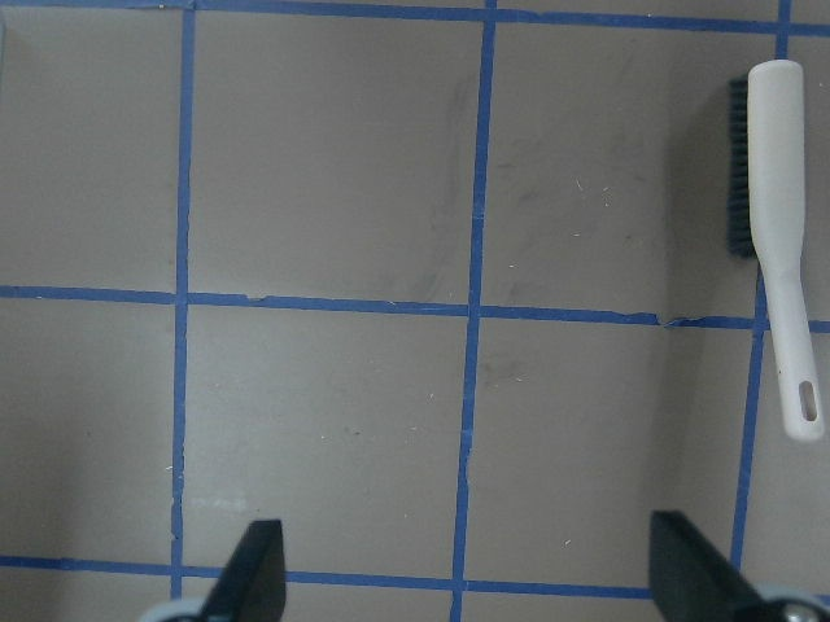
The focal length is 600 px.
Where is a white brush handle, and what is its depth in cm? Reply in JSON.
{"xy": [776, 80], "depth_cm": 43.6}
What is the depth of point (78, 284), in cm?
50.2
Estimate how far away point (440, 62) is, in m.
0.484
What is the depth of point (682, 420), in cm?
50.5
